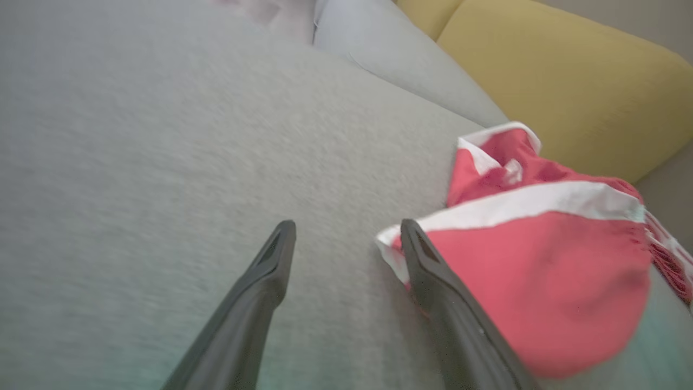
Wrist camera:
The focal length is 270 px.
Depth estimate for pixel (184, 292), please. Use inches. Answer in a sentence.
Its depth is about 3.9 inches.
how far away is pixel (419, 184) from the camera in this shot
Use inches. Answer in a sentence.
It's 8.0 inches away.
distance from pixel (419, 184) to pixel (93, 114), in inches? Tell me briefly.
Around 7.8 inches, point to point.
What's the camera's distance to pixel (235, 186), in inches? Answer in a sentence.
I'd say 5.3 inches.
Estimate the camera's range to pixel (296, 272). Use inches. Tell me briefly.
Close to 4.8 inches.
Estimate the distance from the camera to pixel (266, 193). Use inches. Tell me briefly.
About 5.5 inches from the camera.
